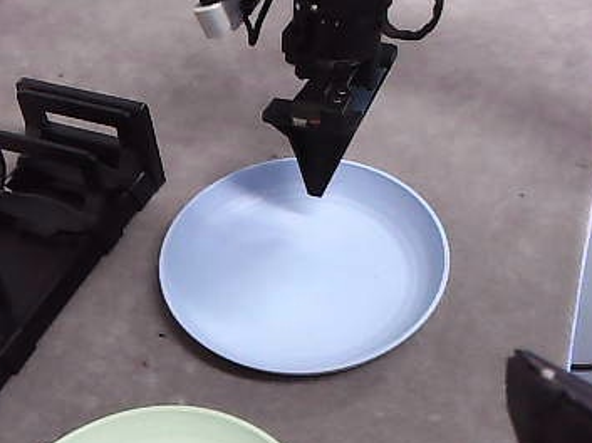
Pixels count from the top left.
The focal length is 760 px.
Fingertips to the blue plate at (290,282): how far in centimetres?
40.6 cm.
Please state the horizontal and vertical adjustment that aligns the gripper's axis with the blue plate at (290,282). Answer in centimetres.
Right 2.7 cm, down 15.4 cm.
